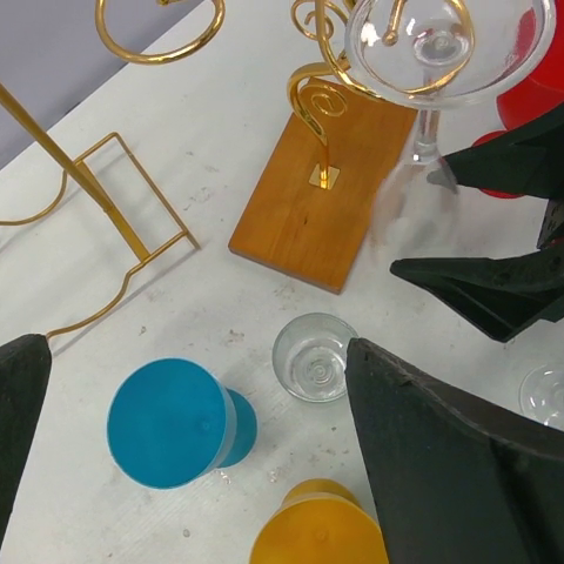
Figure out the distance from the fingertips to the blue cup at 170,424. Answer in centimeters. Leave out the unit. 22.4
